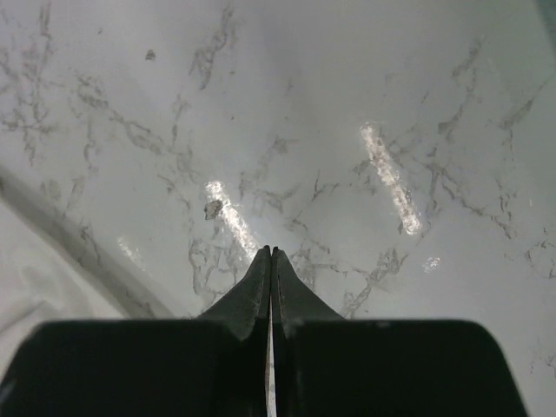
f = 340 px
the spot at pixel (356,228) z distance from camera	175 mm
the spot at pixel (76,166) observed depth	185 mm
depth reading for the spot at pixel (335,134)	163 mm
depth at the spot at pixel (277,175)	172 mm
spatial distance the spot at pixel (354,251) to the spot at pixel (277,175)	56 mm
